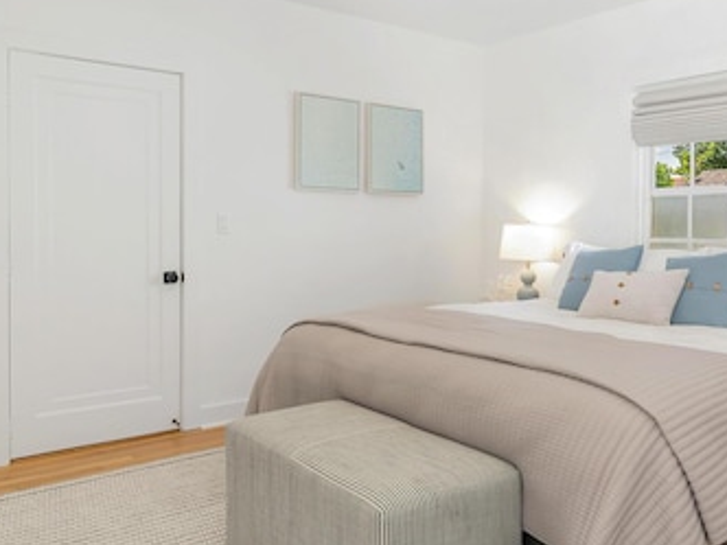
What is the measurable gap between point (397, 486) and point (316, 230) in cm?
273

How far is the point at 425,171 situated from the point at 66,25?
2.35 metres

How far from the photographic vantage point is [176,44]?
375 centimetres

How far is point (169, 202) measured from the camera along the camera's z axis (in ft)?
12.5

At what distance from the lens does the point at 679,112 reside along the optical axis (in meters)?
3.69

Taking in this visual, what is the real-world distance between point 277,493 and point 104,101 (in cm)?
239

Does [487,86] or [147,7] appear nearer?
[147,7]

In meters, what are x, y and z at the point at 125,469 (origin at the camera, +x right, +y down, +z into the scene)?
(-1.05, 0.87, 3.28)

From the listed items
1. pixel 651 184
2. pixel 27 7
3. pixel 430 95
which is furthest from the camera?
pixel 430 95

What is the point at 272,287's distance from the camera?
4167 mm

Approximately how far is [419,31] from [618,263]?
2219 millimetres

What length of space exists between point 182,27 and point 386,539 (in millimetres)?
3053

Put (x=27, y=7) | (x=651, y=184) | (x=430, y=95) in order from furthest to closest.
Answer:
1. (x=430, y=95)
2. (x=651, y=184)
3. (x=27, y=7)

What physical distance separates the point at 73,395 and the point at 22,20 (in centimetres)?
182

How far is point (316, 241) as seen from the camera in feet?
14.2

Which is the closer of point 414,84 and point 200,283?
point 200,283

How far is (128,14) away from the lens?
360cm

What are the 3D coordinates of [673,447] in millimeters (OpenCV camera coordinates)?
(745, 418, 1633)

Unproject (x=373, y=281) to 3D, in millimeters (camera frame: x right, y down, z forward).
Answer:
(78, 50, 4574)

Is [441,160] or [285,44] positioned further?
[441,160]

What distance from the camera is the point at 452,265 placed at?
4.95 metres

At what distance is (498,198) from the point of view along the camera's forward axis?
4.93m

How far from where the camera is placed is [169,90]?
3.76m
